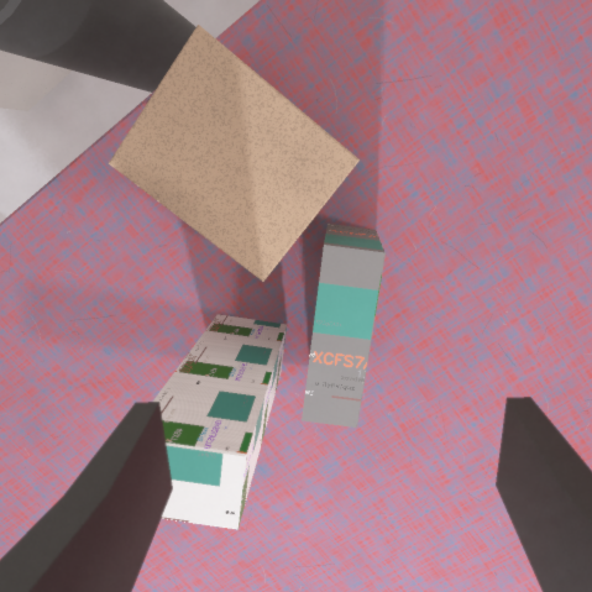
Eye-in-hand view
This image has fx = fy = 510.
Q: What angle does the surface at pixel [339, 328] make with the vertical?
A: about 90°
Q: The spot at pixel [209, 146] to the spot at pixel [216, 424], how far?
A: about 0.124 metres
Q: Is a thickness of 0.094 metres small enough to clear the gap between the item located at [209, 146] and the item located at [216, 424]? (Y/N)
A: N
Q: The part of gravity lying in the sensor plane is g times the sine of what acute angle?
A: about 17°
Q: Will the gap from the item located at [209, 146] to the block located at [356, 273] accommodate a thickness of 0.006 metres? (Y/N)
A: Y
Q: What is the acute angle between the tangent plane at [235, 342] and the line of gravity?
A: about 0°
